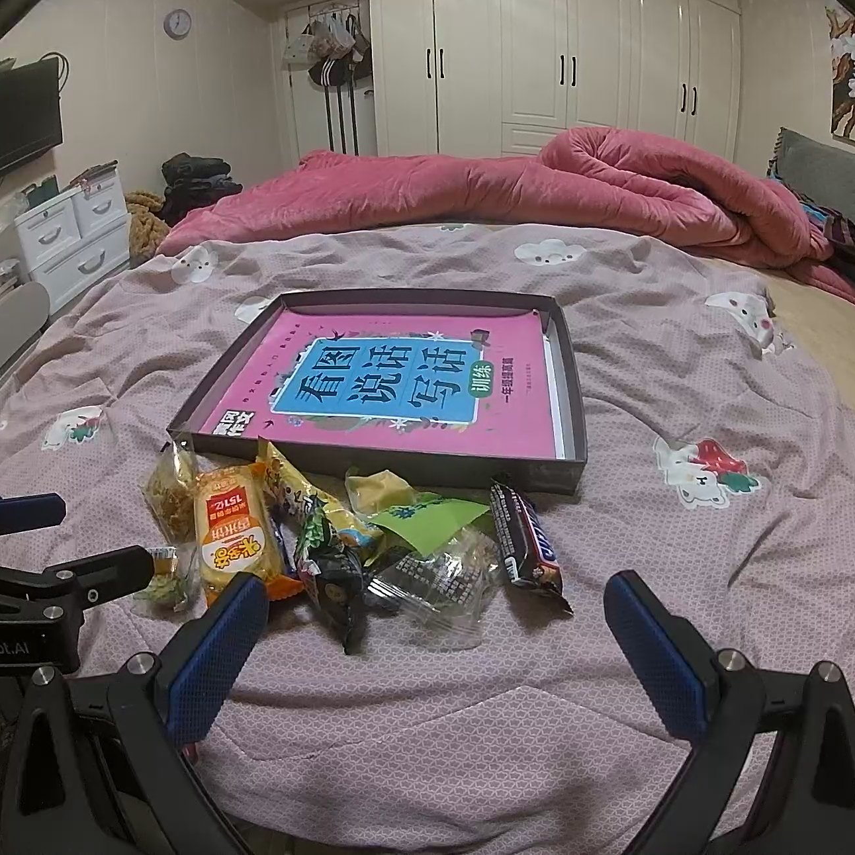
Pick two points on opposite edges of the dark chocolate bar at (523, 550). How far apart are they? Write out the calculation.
True span ≈ 2.6 cm
Edges: (501, 558), (549, 541)
Apparent span = √((549 - 501)² + (558 - 541)²) = 51 px
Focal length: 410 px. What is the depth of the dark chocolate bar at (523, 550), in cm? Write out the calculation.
Distance = focal length · true span / apparent span = 410 · 2.6 / 51 = 20.9 cm
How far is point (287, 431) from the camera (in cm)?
29.7
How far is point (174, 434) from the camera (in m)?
0.26
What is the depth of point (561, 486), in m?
0.24
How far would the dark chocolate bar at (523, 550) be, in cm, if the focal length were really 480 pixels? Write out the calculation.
Distance = focal length · true span / apparent span = 480 · 2.6 / 51 = 24.5 cm
